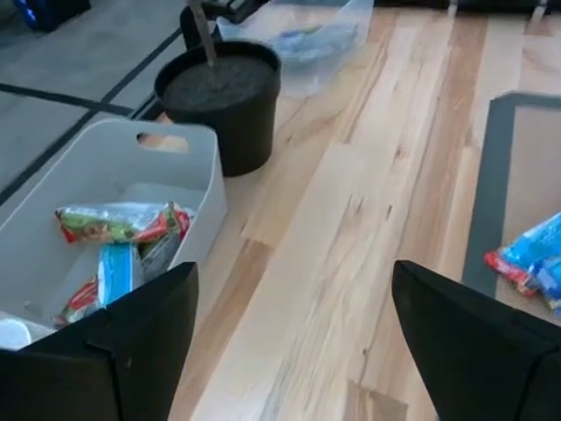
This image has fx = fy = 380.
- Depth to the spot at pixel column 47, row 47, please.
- 266.6 centimetres
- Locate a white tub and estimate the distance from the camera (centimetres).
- column 63, row 250, 33.7 centimetres
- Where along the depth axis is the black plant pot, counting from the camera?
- 35.0 centimetres
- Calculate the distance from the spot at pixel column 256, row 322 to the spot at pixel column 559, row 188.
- 29.4 centimetres
